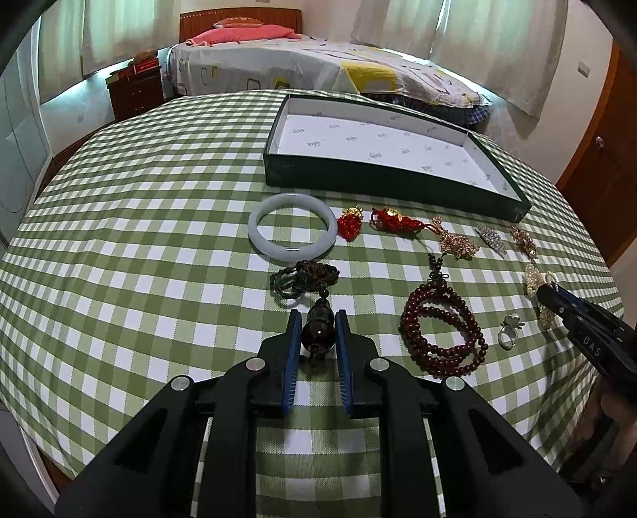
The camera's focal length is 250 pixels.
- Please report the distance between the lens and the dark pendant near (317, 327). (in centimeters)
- 11.2 cm from the camera.
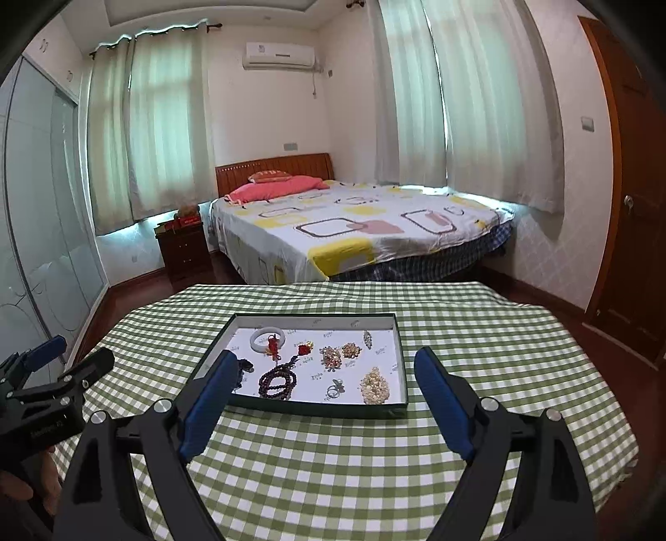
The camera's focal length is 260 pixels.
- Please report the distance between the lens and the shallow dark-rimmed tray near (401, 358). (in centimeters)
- 36.8 cm from the camera.
